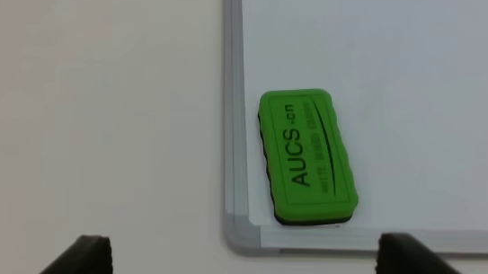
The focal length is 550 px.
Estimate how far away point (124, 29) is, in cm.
46.8
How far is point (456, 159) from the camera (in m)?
0.412
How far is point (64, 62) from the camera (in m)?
0.444
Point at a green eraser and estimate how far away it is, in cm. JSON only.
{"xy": [307, 156], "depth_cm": 38.2}
